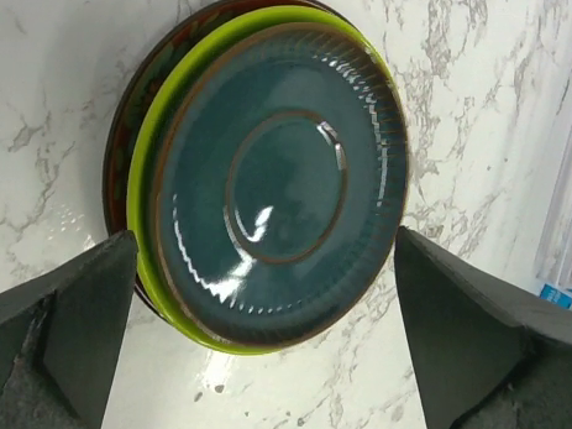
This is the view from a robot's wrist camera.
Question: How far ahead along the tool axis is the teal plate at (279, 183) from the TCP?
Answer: roughly 5.6 cm

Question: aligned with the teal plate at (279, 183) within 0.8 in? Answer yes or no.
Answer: no

